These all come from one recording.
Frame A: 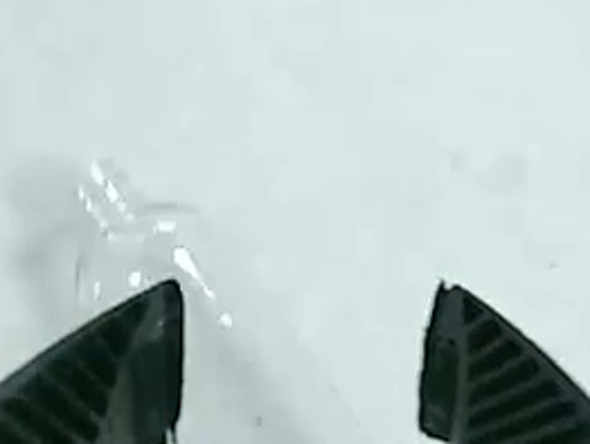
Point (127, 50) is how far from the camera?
roughly 33.2 centimetres

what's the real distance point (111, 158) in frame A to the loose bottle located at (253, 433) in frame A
roughly 9.5 centimetres

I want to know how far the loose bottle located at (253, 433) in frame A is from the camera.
roughly 30.8 centimetres

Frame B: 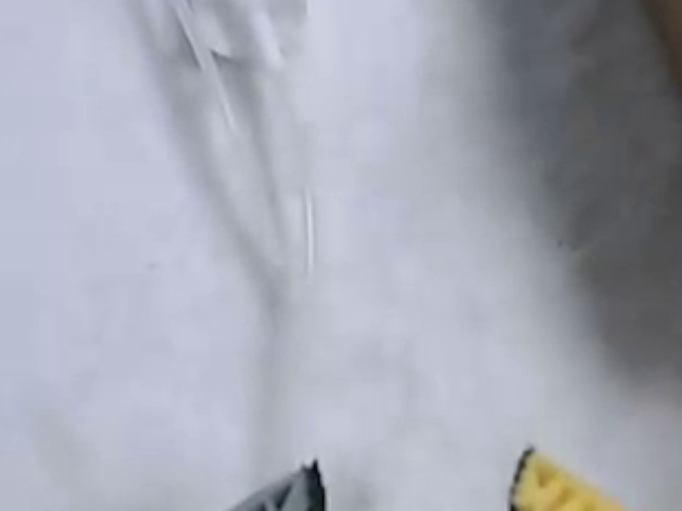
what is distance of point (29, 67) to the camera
roughly 21.9 centimetres

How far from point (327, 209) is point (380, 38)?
roughly 4.0 centimetres

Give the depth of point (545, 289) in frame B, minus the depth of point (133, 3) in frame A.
-15.7 centimetres

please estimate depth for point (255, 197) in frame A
roughly 33.0 centimetres

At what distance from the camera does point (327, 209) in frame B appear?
roughly 19.4 centimetres

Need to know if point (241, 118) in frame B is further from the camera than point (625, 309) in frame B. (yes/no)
yes

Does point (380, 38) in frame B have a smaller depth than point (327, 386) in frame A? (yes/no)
yes

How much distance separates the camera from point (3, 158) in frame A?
roughly 31.0 centimetres

